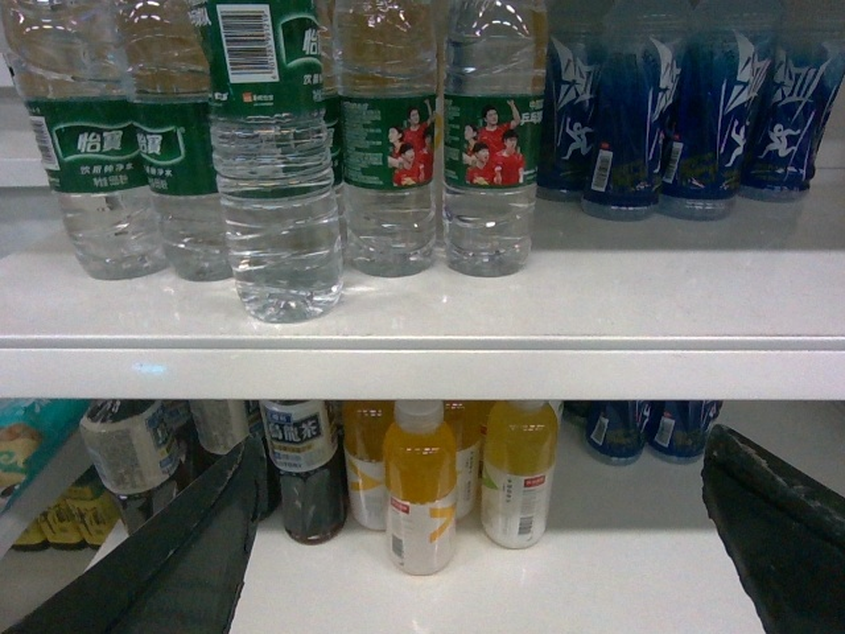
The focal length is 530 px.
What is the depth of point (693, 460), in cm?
62.3
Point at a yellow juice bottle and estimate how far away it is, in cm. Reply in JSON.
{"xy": [420, 476], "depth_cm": 43.3}
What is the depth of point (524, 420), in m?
0.457
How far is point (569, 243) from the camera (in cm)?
42.8
